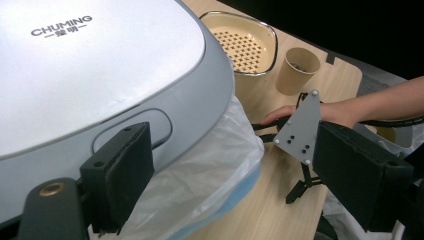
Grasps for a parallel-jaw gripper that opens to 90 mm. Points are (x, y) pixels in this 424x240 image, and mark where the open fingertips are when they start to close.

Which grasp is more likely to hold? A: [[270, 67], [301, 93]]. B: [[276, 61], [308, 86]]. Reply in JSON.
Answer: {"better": "B", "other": "slips"}

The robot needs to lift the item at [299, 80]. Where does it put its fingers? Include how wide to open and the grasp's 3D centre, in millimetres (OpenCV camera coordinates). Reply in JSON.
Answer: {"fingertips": [[278, 59], [316, 80]], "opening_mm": 90, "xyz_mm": [179, -107, 458]}

